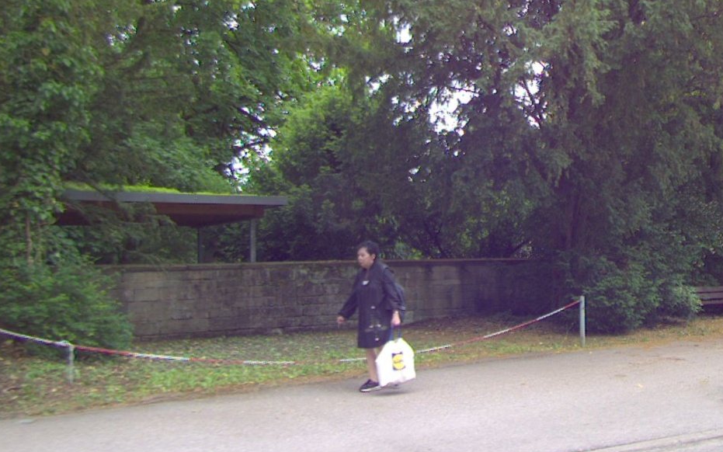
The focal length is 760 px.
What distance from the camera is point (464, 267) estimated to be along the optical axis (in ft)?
52.2

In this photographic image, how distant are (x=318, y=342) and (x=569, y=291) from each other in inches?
173

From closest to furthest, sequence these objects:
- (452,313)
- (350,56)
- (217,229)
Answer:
(350,56) < (452,313) < (217,229)

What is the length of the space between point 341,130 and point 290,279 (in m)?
3.10

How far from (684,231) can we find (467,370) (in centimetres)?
938

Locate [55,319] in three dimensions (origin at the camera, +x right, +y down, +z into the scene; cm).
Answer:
(-379, 114, 1038)

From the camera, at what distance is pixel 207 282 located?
1402 cm

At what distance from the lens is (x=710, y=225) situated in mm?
16579

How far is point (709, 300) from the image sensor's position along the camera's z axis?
56.5 feet

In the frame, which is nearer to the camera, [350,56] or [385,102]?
[350,56]

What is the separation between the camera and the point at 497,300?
16.2 metres

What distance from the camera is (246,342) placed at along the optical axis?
39.9 feet

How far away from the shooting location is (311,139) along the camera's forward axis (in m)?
16.6

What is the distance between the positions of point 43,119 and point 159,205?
383cm

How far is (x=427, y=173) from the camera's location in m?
14.2

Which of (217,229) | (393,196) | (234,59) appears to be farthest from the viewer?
(234,59)

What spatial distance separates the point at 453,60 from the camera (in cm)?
1205

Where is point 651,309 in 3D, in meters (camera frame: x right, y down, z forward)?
(5.68, 1.58, 14.31)

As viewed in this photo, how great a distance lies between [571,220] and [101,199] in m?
8.35

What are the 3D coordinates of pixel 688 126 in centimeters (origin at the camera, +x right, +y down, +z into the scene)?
(548, -163, 1222)

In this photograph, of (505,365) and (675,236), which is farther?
(675,236)

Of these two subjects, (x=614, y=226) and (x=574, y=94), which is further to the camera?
(x=614, y=226)

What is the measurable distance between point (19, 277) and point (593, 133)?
30.7ft
